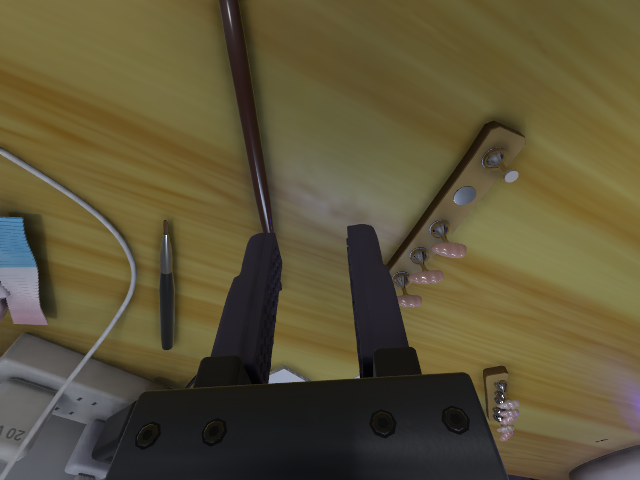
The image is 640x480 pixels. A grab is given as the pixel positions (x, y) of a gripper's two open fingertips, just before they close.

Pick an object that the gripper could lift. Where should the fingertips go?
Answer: [[409, 221], [462, 231]]

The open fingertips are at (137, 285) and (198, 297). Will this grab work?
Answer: Yes

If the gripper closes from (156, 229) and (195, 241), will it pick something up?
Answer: No

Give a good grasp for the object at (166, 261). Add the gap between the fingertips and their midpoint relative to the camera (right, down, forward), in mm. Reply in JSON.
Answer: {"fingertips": [[145, 287], [192, 295]], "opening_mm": 32, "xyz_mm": [-107, 36, 233]}

